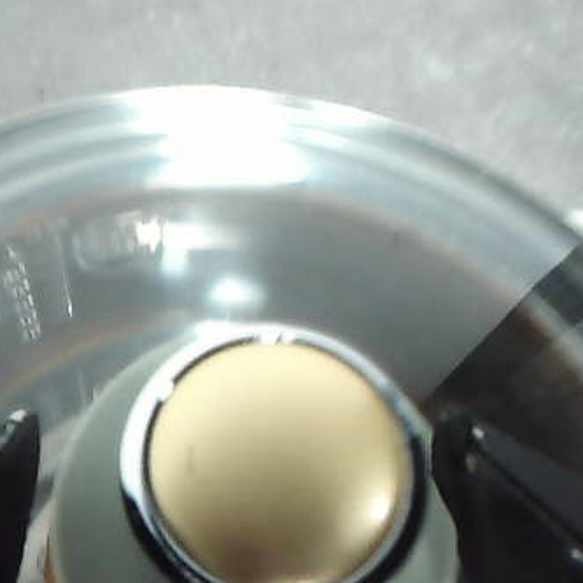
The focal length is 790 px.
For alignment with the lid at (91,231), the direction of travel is left.
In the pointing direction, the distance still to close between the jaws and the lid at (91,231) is 9.1 cm.
